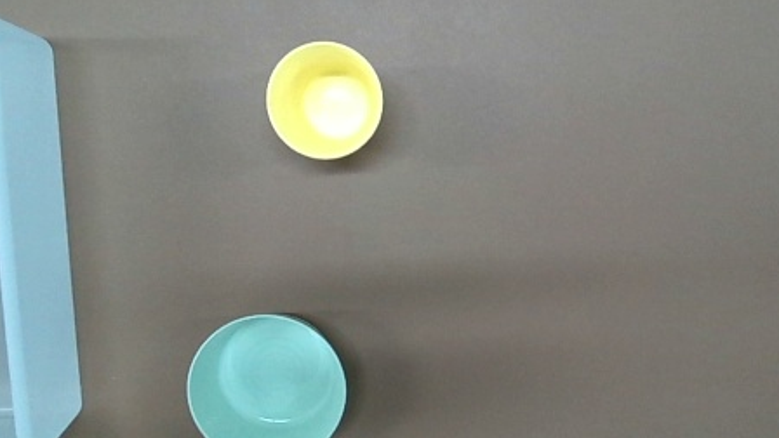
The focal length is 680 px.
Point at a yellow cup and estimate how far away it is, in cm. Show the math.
Position in the image: (324, 101)
Opposite edges: (324, 42), (324, 159)
Size in pixels = 159 − 42 = 117 px
Physical size ≈ 8.4 cm
Distance from the camera = focal length × physical size / size in pixels = 680 × 8.4 / 117 = 48.8 cm
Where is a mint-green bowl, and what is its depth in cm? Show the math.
Position in the image: (266, 381)
Opposite edges: (188, 390), (345, 390)
Size in pixels = 345 − 188 = 157 px
Physical size ≈ 12.0 cm
Distance from the camera = focal length × physical size / size in pixels = 680 × 12.0 / 157 = 52.0 cm
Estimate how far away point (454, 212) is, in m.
0.55
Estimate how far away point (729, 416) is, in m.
0.58
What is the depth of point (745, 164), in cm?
54.9
